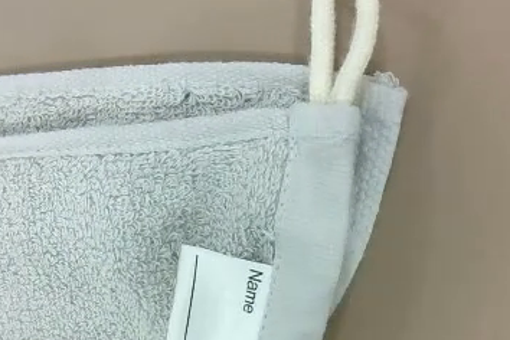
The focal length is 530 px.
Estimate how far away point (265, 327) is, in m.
0.13
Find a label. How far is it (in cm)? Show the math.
Location: (222, 291)
Opposite edges: (175, 299), (262, 318)
Size in pixels = sqrt((262 - 175)^2 + (318 - 299)^2) = 89 px
Physical size ≈ 2.4 cm
Distance = focal length * physical size / size in pixels = 530 * 2.4 / 89 = 14.3 cm
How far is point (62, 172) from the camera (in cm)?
13.9
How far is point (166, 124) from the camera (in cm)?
12.9
